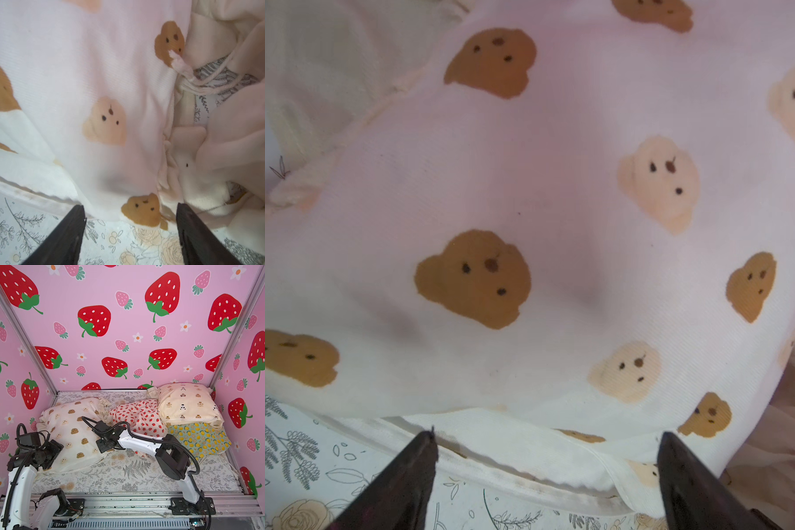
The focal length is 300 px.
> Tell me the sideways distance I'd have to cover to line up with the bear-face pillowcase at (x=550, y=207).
That's 0.001 m to the left.
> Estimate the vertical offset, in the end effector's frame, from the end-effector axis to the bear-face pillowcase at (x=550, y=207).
That's 0.059 m up, gripper frame.
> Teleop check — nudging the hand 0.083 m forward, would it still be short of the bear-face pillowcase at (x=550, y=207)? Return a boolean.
False
